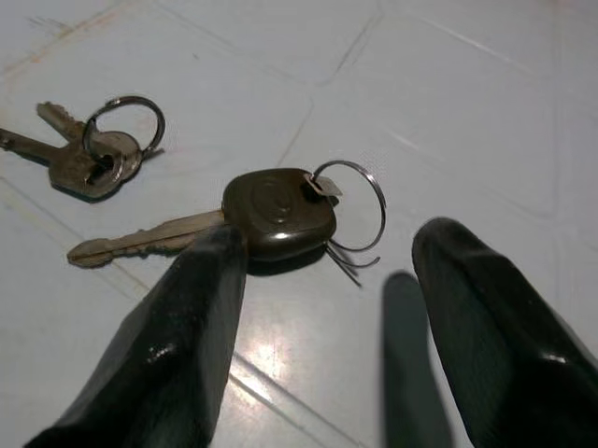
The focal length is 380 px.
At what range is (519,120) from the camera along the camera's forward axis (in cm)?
18.0

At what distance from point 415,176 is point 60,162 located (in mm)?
122

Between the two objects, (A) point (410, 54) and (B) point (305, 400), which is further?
(A) point (410, 54)

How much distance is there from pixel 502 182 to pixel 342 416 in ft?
0.37

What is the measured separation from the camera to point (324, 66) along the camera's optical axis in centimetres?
17.6

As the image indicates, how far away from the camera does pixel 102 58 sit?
0.497ft

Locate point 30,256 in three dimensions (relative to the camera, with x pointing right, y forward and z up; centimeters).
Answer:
(-7.2, 10.2, -1.0)

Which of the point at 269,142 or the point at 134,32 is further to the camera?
the point at 134,32

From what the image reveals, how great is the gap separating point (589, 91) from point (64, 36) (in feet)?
0.86

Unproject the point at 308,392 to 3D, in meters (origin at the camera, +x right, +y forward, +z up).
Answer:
(0.003, 0.095, -0.044)

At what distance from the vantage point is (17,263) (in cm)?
10.0

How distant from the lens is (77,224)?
11.0 centimetres

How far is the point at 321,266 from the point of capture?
4.57 inches

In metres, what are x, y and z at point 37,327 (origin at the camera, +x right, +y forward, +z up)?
(-0.063, 0.093, -0.026)

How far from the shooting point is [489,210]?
14.3 cm

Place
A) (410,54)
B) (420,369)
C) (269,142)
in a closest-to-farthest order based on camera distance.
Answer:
(420,369), (269,142), (410,54)

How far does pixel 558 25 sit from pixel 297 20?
183mm

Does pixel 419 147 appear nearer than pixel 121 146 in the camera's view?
No

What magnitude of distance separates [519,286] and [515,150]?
122mm

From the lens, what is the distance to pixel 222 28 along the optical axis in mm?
178

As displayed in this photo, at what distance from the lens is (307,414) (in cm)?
9.2

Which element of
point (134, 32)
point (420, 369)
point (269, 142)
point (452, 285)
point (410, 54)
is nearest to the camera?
point (452, 285)
